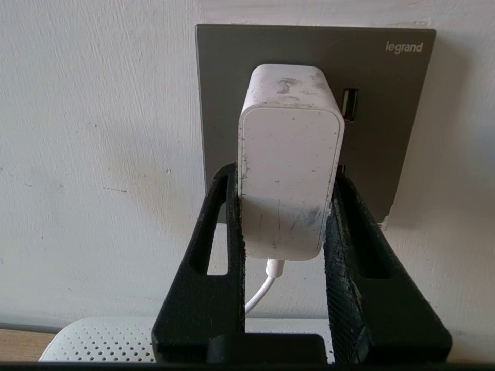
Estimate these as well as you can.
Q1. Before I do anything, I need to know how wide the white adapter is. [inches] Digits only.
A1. 1.2

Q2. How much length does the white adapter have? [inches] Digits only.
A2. 2.9

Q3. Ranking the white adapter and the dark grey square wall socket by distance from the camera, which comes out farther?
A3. dark grey square wall socket

